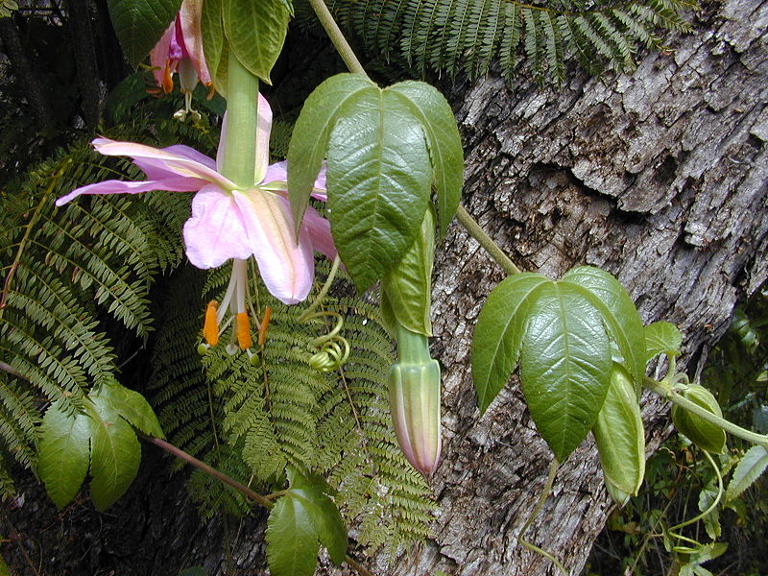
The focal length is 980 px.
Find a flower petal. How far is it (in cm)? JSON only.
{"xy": [131, 187], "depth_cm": 38.2}
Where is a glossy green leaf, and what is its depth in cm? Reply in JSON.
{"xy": [375, 183], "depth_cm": 35.8}
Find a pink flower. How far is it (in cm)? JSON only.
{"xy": [232, 213], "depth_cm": 39.1}
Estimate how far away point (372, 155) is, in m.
0.36
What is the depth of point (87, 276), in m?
0.59
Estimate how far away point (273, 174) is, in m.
0.43
